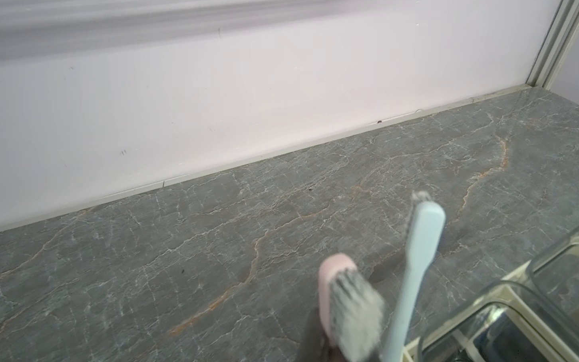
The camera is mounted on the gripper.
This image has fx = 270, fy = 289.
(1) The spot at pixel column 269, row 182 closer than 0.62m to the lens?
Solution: yep
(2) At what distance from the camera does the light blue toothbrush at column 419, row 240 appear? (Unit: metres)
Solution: 0.092m
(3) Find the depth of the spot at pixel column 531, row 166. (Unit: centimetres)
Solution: 33.2cm
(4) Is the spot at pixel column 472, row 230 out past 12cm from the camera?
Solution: yep
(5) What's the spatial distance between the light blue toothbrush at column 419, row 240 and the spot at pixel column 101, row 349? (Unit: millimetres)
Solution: 285mm
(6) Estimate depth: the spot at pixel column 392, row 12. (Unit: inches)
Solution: 14.7in
